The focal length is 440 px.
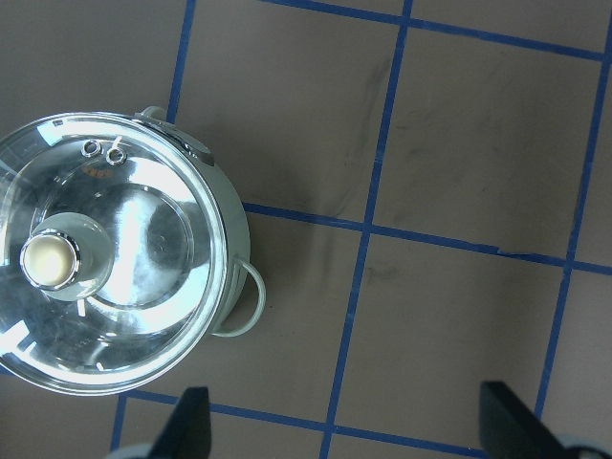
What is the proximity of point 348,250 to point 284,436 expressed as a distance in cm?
23.0

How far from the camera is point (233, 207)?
1.423 ft

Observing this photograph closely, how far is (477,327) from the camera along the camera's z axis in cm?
50.8

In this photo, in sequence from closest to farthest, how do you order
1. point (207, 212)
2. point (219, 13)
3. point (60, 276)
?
1. point (60, 276)
2. point (207, 212)
3. point (219, 13)

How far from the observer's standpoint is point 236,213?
0.434 m

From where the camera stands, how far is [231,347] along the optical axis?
51.0cm

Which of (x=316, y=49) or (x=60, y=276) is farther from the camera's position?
(x=316, y=49)

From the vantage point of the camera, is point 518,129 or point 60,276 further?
point 518,129

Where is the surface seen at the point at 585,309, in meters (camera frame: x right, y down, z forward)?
(0.315, 0.096, 0.507)

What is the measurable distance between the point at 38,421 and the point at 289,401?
0.967ft

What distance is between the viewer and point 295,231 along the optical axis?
0.505 m

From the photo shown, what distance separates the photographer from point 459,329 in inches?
20.02

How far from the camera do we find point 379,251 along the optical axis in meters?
0.506

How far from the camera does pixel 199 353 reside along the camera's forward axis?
0.511m

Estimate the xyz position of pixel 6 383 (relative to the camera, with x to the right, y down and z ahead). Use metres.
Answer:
(-0.358, 0.185, 0.513)

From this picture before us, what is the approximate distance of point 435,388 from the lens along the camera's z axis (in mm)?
511

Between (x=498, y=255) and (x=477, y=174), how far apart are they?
9.6cm

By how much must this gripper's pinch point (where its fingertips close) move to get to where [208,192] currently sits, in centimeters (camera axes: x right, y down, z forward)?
(-9.8, -8.9, 21.4)

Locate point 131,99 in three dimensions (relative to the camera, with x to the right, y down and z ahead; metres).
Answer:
(-0.205, -0.144, 0.501)

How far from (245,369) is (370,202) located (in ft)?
0.791

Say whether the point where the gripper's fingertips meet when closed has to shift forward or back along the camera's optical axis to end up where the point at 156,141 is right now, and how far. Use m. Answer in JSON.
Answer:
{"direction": "forward", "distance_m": 0.213}

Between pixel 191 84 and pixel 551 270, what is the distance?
46.1 centimetres

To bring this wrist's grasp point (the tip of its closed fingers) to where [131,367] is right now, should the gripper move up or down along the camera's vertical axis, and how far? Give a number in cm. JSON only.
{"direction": "down", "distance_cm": 6.2}

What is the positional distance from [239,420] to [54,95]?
1.410ft

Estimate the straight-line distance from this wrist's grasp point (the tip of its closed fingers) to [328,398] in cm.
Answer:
37.9

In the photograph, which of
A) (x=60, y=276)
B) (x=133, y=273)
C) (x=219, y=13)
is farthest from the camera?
(x=219, y=13)
